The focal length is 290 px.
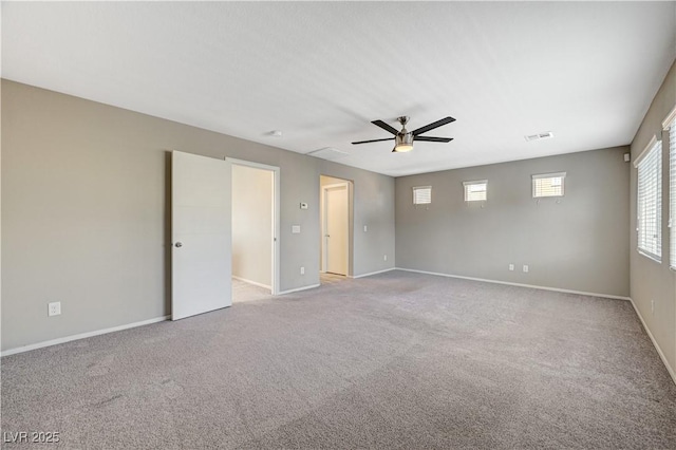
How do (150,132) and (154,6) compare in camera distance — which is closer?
(154,6)

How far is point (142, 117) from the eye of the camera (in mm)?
3467

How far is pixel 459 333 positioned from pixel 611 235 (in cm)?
369

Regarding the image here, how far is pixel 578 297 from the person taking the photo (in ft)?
15.8

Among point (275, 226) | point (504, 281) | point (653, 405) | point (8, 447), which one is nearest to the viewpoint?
point (8, 447)

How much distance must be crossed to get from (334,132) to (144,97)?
2.28 m

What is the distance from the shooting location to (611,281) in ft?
15.7

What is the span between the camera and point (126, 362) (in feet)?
8.30

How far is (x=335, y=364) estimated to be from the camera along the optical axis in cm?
250

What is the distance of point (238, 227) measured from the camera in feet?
20.8

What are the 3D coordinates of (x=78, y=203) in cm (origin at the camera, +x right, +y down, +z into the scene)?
(-275, -23, 303)

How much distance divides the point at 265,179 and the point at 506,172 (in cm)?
487

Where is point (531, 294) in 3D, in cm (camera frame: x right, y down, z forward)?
(340, 121, 501)

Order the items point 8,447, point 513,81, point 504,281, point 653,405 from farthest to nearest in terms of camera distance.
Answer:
point 504,281, point 513,81, point 653,405, point 8,447

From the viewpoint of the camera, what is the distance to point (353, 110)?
331 cm

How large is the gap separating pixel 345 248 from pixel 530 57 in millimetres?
5127

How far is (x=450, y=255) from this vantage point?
264 inches

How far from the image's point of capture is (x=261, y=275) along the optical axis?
5664 mm

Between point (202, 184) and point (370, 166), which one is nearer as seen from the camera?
point (202, 184)

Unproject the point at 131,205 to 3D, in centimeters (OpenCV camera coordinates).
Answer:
(-245, -23, 339)

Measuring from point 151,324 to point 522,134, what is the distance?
560cm

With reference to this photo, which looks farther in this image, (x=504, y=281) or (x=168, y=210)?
(x=504, y=281)

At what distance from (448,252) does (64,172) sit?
6.73 metres
